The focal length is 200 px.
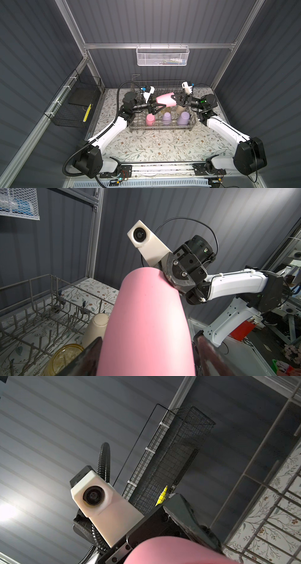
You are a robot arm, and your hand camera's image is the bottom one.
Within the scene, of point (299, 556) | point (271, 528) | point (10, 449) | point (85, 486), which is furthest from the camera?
point (10, 449)

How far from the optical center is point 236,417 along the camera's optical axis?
0.760 meters

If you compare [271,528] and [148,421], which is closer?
[271,528]

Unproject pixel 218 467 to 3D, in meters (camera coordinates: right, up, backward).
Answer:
(0.228, 0.002, -0.764)

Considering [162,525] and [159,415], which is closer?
[162,525]

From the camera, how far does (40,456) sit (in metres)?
0.697

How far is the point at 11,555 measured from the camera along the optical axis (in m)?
0.710

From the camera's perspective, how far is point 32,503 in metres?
0.705

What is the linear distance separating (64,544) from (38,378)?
579 mm

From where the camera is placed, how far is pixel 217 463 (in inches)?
30.04

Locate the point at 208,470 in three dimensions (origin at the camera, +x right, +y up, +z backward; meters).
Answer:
(0.197, -0.008, -0.761)

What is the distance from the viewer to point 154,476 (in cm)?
69.7

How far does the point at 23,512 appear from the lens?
2.309 ft

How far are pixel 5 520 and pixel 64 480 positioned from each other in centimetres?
29.6

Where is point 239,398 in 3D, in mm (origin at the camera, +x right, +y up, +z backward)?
(279, 211, -756)

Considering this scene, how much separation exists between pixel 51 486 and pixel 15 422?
0.827ft

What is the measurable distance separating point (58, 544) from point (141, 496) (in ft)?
1.260

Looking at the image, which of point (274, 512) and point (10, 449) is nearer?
point (274, 512)

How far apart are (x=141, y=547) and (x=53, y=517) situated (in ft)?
2.361

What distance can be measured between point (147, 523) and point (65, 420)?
0.622 metres

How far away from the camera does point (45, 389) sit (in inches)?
26.96

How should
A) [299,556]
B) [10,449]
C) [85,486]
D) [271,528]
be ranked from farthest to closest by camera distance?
1. [10,449]
2. [271,528]
3. [299,556]
4. [85,486]

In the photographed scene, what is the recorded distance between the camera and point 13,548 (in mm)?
709
